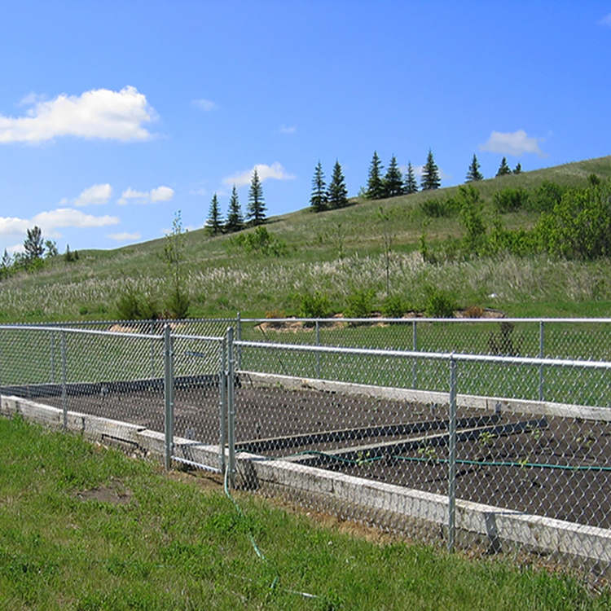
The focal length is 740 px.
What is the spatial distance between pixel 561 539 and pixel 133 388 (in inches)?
362

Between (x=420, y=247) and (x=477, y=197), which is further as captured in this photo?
(x=477, y=197)

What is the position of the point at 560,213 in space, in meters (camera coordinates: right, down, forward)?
(11.96, -4.29, 34.62)

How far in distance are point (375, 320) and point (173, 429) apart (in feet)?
14.5

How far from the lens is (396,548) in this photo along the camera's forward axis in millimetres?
4996

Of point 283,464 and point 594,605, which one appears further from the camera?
point 283,464

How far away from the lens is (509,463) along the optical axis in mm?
6969

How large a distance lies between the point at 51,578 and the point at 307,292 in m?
27.7

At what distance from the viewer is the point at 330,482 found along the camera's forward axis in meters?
5.97

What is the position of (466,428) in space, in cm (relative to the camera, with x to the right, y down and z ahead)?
(191, 147, 878)

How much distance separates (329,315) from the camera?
86.3 ft

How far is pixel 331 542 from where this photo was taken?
512 cm

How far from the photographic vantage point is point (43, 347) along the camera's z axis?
716 inches

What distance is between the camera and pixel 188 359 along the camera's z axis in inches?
561

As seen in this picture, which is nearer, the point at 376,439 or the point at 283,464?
the point at 283,464

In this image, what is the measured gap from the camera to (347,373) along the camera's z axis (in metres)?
13.5

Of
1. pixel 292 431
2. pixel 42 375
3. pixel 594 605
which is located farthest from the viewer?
pixel 42 375

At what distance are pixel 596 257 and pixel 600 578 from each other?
1231 inches

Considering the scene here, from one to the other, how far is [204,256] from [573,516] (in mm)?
62883

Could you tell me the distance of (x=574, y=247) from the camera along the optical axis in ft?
110

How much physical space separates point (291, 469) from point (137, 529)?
4.58ft

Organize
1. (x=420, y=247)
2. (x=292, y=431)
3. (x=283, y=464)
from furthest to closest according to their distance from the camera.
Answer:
(x=420, y=247), (x=292, y=431), (x=283, y=464)

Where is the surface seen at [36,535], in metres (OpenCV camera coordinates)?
(-1.92, 1.64, 5.28)
